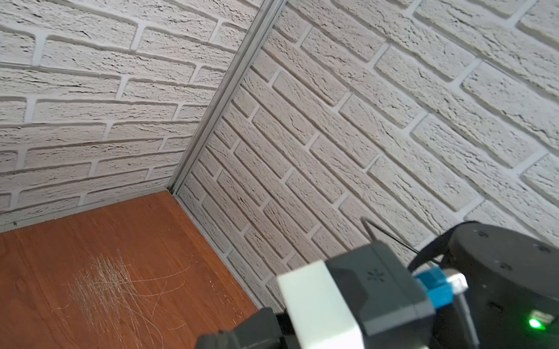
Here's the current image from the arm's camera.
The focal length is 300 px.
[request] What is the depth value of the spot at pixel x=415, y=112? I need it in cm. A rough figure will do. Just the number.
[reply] 58
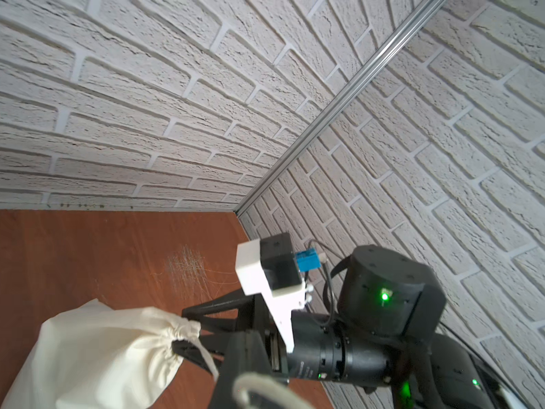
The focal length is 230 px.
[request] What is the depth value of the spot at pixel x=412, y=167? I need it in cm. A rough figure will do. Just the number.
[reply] 62
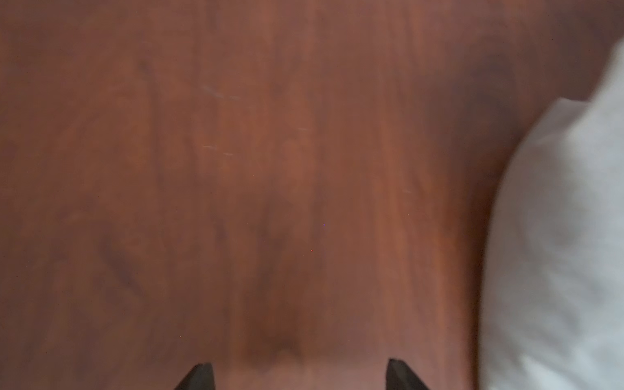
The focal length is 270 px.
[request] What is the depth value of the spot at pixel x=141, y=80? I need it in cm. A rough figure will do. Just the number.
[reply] 17
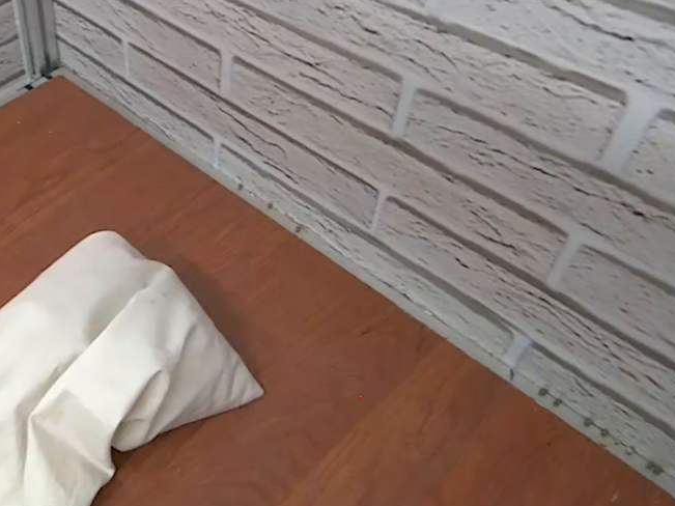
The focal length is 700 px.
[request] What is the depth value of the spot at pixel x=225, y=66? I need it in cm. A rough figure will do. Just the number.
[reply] 66
